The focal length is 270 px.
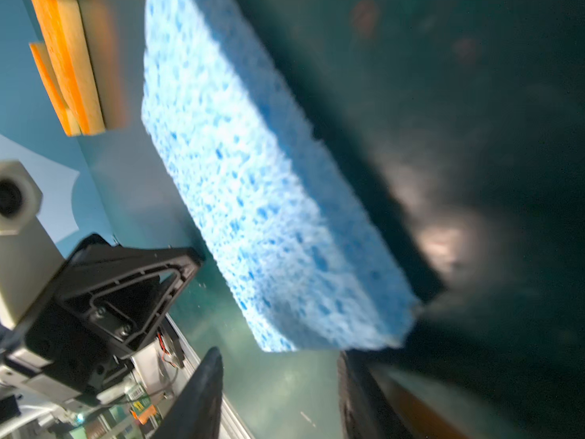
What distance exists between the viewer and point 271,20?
0.069 m

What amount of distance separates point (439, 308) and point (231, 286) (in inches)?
3.00

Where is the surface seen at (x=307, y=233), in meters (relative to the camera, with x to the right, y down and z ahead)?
(0.003, 0.003, 0.067)

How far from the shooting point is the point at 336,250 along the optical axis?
6.2 centimetres

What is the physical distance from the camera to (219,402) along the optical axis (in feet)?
0.304

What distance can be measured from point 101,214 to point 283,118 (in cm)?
74.8

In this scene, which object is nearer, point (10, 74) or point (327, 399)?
point (327, 399)

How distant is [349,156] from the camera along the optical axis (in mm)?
67

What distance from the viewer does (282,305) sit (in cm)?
8.8

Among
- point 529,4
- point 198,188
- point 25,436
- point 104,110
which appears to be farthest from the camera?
point 25,436

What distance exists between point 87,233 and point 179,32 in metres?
0.737

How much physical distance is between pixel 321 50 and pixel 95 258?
0.174m

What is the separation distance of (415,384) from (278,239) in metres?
0.055

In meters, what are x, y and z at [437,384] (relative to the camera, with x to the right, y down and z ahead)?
(0.038, 0.040, 0.075)

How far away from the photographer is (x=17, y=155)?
0.504 meters

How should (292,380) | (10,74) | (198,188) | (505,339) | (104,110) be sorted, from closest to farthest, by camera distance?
(505,339) → (198,188) → (292,380) → (104,110) → (10,74)

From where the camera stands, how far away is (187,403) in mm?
69

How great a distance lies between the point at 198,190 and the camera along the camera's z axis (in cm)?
10.4

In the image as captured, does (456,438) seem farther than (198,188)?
No

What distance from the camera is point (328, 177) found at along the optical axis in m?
0.065

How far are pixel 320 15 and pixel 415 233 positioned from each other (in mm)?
51

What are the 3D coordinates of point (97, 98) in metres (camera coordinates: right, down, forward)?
(-0.187, -0.109, 0.239)

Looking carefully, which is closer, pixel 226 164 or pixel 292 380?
pixel 226 164
